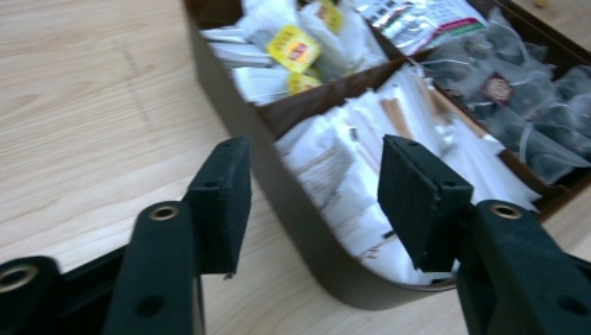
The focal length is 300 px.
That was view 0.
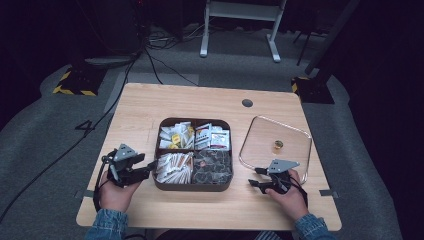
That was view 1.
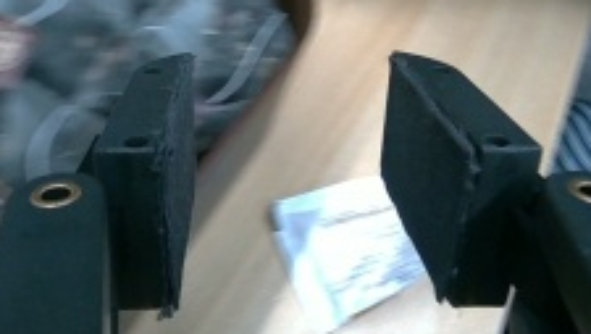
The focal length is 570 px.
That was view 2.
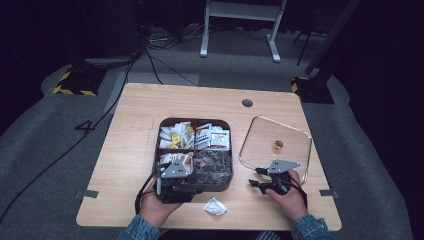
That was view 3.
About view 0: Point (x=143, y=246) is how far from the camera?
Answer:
Approximately 6.2 cm
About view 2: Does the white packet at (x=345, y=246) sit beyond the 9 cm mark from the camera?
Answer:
Yes
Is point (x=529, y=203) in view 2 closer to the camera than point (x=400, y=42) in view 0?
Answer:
Yes
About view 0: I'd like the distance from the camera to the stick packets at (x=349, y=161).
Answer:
Approximately 17.7 cm
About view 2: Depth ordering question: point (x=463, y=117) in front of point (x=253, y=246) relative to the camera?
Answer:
Yes
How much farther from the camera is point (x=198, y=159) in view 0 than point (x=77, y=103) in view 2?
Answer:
5.1 cm
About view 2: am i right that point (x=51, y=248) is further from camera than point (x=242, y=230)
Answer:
No
